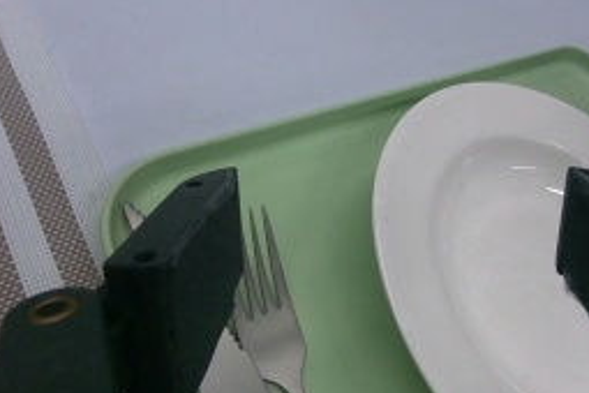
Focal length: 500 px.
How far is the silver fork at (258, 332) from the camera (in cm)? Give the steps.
True span ≈ 2.3 cm
Opposite edges: (238, 338), (296, 322)
Span in the image = √((296 − 238)² + (338 − 322)²) = 60 px
Distance = focal length × true span / span in the image = 500 × 2.3 / 60 = 19.2 cm
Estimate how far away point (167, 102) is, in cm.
23.4
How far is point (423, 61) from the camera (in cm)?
33.3
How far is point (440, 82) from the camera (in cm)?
30.8
